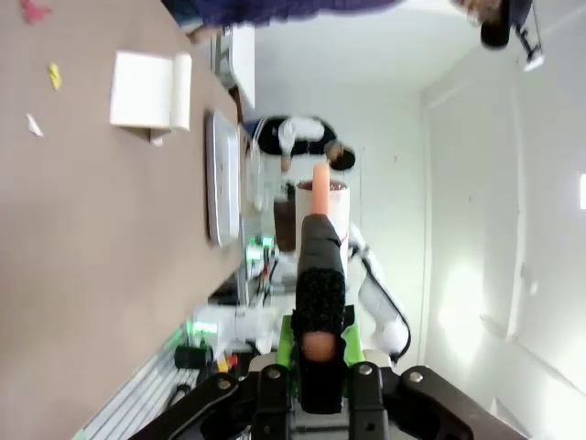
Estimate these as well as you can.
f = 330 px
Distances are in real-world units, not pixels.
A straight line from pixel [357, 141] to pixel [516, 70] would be 2.291 m long.
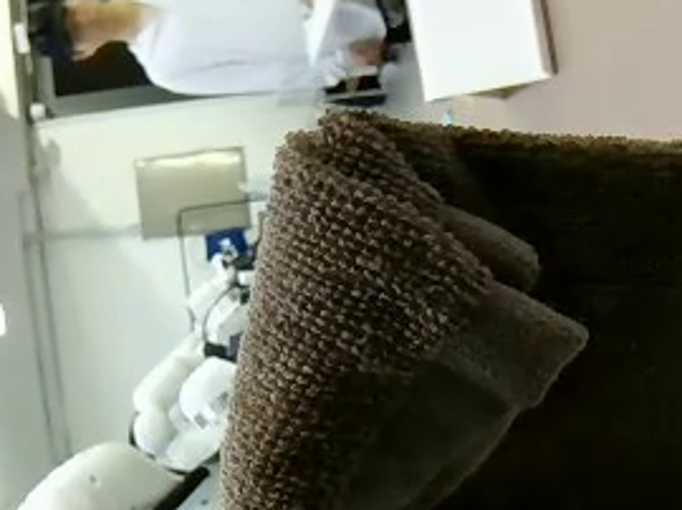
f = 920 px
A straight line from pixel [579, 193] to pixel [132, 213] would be 6.469 m long.
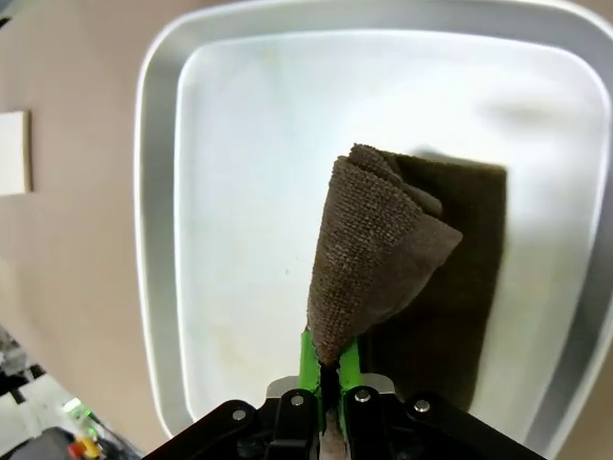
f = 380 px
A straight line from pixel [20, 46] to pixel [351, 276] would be 0.569 m long.
